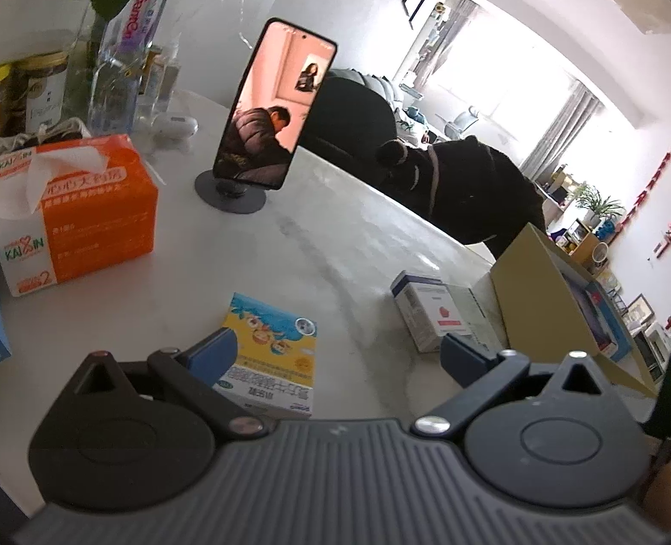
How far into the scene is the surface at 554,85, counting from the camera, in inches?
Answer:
120.0 inches
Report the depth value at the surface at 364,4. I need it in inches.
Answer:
41.6 inches
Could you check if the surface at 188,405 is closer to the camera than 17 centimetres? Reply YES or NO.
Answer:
YES
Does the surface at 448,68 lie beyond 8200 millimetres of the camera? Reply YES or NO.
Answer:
NO
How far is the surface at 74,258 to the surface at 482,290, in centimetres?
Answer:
49.5 centimetres
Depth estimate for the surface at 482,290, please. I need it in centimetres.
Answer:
44.9 centimetres
